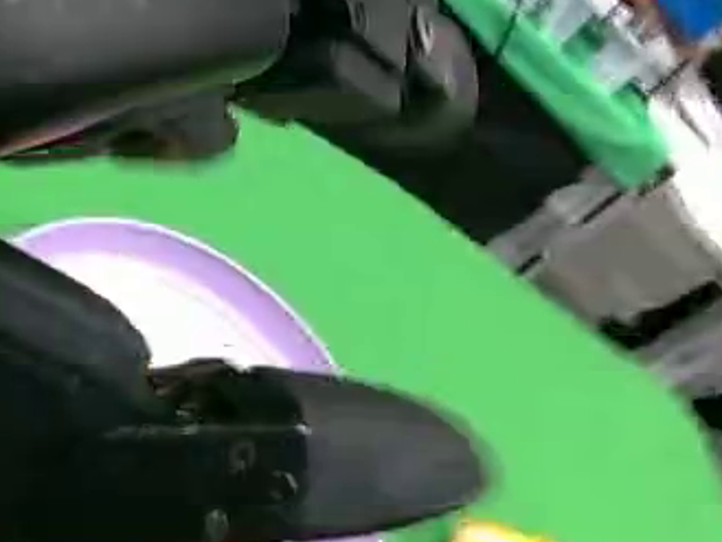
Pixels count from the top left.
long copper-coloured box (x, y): Not in view
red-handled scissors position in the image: No red-handled scissors in view
